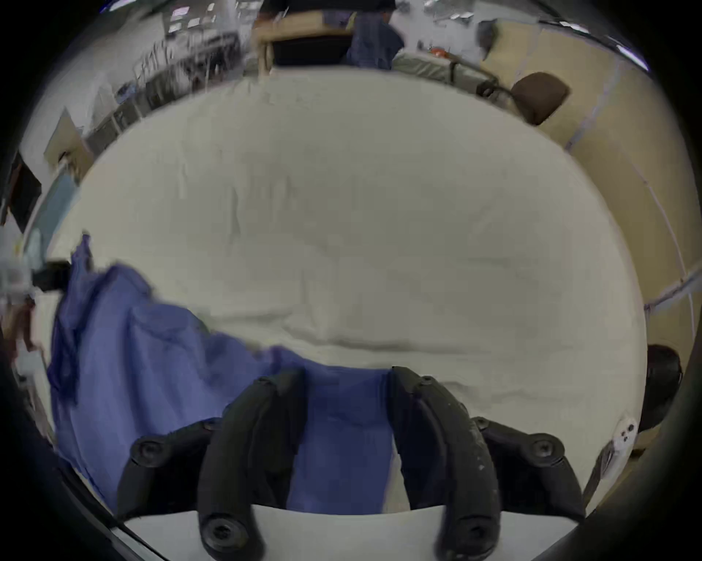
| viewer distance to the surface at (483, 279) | 142 millimetres |
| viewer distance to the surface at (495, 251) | 154 millimetres |
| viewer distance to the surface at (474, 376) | 114 millimetres |
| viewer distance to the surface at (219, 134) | 223 millimetres |
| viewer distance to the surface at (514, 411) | 103 millimetres |
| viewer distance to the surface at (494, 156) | 220 millimetres |
